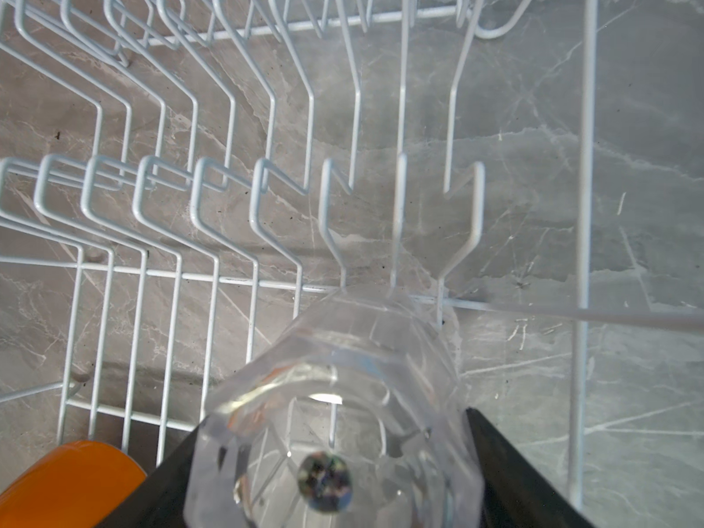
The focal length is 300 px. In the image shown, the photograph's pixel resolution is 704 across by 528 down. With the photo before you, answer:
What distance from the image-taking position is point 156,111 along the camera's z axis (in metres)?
0.21

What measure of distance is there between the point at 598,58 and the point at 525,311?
140 mm

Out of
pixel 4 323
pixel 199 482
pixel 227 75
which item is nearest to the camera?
pixel 199 482

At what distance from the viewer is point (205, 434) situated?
0.08 m

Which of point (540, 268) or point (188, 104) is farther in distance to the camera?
point (188, 104)

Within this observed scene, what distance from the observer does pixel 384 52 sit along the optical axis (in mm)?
188

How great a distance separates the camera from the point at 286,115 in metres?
0.20

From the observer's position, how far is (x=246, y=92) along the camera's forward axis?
204 mm

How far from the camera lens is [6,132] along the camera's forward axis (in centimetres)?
23.9

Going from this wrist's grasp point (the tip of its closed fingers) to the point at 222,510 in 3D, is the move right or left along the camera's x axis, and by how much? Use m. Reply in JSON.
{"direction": "left", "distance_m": 0.026}

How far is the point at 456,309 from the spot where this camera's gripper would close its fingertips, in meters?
0.10

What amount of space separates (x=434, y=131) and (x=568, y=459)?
183mm

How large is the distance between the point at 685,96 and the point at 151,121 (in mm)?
333

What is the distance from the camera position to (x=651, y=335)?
157mm

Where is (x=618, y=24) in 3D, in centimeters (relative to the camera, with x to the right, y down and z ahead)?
(15.0, -12.6, 16.7)

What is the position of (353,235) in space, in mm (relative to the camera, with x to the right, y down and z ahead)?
(1, -17, 185)

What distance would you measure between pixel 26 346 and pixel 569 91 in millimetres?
409

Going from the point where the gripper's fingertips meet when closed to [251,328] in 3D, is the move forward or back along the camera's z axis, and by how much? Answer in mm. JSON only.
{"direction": "forward", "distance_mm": 97}

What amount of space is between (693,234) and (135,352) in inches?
13.33

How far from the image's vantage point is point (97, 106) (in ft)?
0.74

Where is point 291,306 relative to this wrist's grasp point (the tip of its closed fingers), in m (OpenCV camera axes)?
(-0.035, -0.023, 0.093)

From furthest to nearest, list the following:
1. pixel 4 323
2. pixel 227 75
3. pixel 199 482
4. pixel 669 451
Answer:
1. pixel 4 323
2. pixel 227 75
3. pixel 669 451
4. pixel 199 482

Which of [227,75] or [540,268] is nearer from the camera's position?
[540,268]

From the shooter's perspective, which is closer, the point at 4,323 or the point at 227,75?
the point at 227,75

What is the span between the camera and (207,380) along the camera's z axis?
0.639 ft

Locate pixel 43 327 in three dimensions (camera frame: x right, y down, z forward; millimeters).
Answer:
(-237, 46, 221)

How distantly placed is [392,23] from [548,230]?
15.5 cm
